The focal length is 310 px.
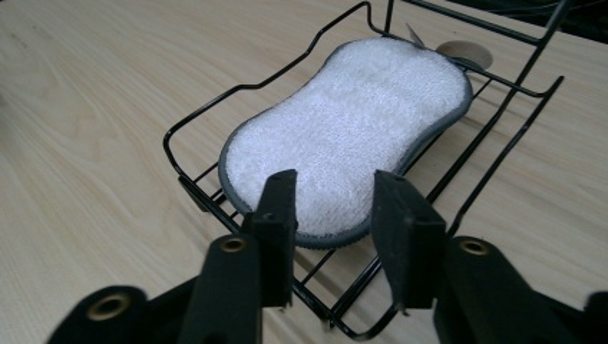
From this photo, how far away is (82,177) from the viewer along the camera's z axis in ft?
0.768

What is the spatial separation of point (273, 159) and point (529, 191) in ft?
0.535

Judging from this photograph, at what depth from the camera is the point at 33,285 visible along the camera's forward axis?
18.8 cm

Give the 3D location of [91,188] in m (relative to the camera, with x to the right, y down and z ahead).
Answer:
(-0.156, 0.012, 0.227)

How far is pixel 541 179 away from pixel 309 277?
0.162 m

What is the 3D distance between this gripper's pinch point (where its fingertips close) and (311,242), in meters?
0.035

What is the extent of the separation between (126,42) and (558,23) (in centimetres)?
38.0

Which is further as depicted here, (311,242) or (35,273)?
(35,273)

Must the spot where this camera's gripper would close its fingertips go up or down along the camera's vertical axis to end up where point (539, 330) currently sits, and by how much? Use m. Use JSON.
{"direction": "down", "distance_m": 0.018}

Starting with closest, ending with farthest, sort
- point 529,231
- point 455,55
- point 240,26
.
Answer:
point 529,231 < point 455,55 < point 240,26

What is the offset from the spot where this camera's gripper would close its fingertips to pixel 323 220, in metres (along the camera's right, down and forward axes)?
(0.000, 0.016, 0.031)

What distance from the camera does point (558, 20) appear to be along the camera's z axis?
0.174 meters

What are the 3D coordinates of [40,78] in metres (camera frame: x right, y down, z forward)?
(-0.268, -0.095, 0.315)

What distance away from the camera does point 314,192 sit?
15.7 cm

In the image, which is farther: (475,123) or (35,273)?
(475,123)

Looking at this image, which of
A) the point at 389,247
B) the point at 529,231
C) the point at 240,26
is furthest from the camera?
the point at 240,26

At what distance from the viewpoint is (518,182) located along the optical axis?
20.0cm

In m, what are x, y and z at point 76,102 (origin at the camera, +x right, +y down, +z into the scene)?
(-0.210, -0.064, 0.287)

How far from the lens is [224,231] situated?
7.79 inches

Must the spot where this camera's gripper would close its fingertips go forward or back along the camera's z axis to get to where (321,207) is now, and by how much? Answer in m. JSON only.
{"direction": "forward", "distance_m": 0.037}

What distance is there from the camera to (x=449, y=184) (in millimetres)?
204

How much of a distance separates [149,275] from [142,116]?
0.474 feet

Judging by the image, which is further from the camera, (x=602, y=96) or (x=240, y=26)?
(x=240, y=26)

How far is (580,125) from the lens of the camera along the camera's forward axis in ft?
0.734

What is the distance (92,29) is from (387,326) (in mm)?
433

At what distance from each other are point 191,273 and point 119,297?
0.136 metres

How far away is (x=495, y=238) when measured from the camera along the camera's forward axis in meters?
0.181
